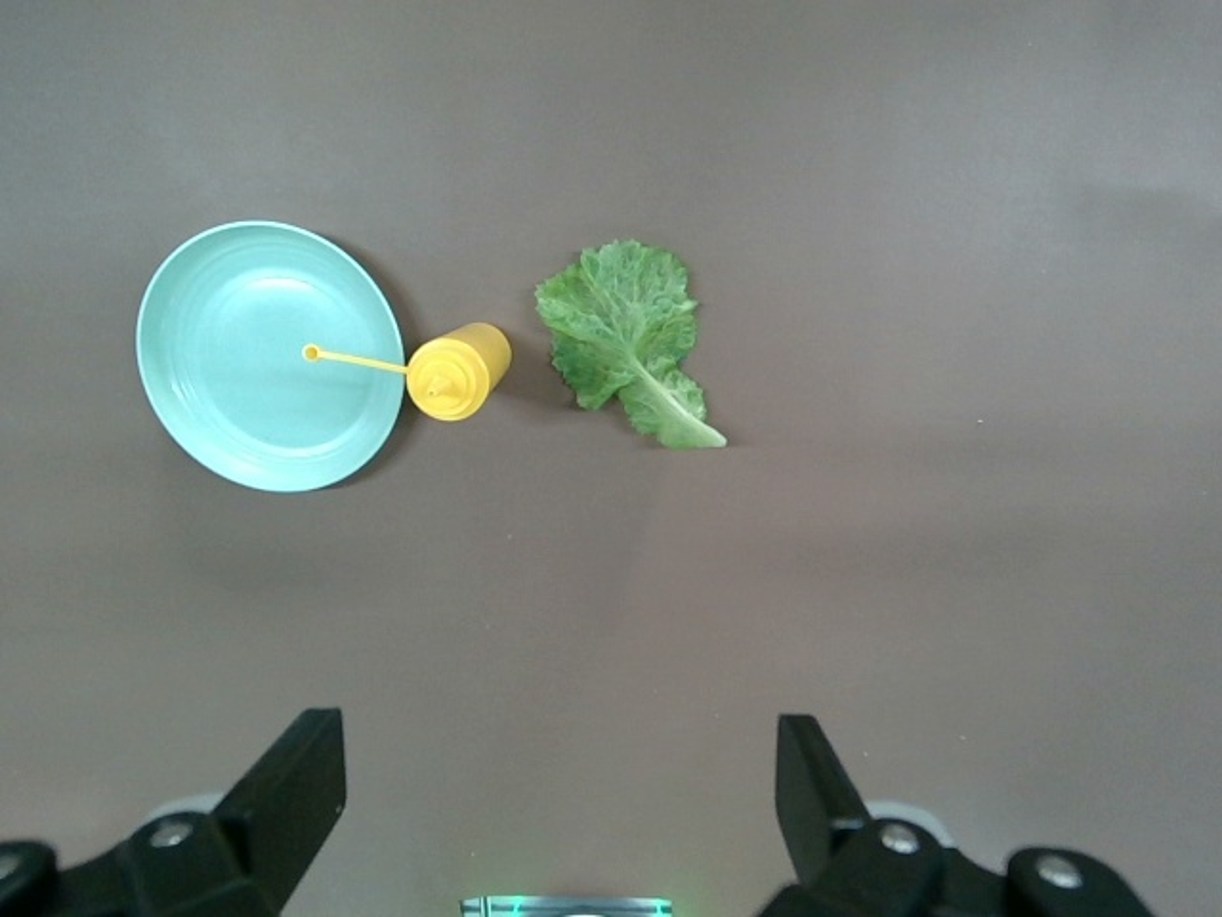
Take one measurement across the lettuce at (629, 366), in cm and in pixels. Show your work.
True span ~ 14.1 cm
Edge pixels: (603, 245), (644, 434)
Apparent span = sqrt((644 - 603)**2 + (434 - 245)**2) = 193 px
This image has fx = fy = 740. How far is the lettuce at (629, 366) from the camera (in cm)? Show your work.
Depth = focal length * true span / apparent span = 740 * 14.1 / 193 = 54.1 cm
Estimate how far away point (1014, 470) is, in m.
0.581
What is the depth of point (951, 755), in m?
0.642
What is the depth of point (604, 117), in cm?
52.2
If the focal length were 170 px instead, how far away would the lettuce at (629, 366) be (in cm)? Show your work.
Depth = focal length * true span / apparent span = 170 * 14.1 / 193 = 12.4 cm
